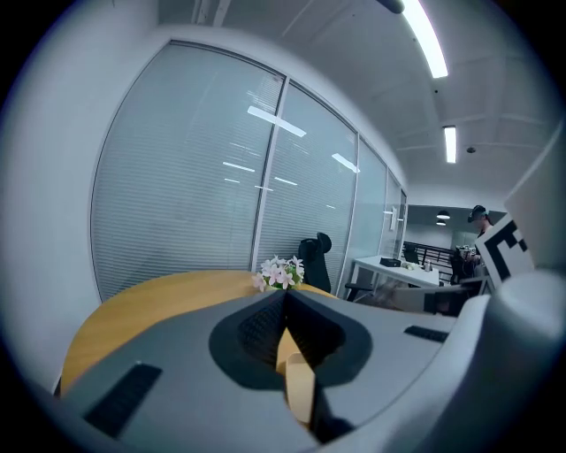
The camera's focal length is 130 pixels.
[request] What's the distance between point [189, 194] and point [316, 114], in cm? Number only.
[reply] 123.5
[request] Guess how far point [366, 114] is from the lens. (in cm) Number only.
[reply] 148.2
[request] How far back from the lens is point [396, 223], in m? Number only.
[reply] 2.466
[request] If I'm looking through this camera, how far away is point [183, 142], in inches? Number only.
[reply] 22.2
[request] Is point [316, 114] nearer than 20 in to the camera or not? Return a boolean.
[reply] false
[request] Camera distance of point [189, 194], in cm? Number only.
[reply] 63.4
